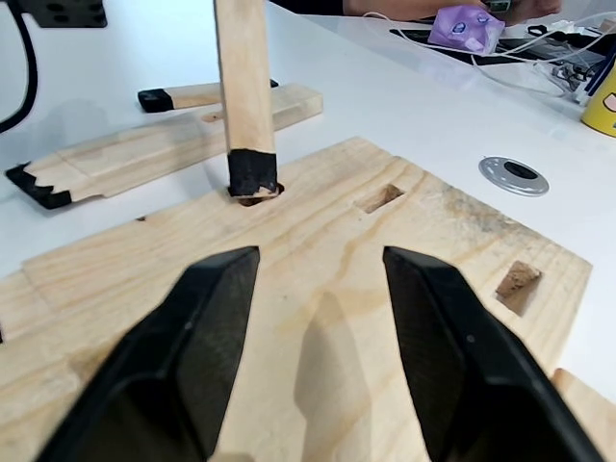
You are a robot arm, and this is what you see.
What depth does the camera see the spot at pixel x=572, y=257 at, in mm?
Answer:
154 mm
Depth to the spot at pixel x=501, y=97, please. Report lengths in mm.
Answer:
429 mm
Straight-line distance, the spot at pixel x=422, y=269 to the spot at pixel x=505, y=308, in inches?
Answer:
3.0 in
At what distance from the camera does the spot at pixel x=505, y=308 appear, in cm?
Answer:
12.5 cm
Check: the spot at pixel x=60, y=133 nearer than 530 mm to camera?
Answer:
yes
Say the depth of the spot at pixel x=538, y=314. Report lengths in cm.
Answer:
12.5 cm
